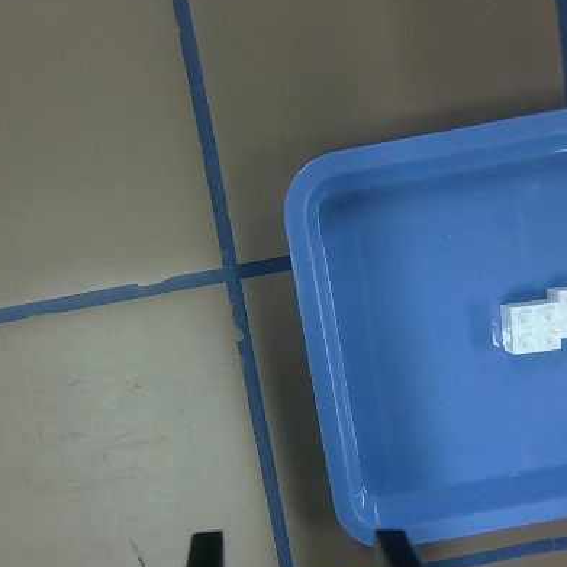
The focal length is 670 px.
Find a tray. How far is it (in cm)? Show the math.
Pixel: (416, 431)
Endpoints: (489, 123), (558, 517)
Size in pixels = sqrt((558 - 489)**2 + (517 - 123)**2) = 400 px
Physical size ~ 26.6 cm
Depth = focal length * physical size / size in pixels = 670 * 26.6 / 400 = 44.6 cm
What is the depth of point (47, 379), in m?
0.464
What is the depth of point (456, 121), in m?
0.441
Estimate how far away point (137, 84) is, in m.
0.434
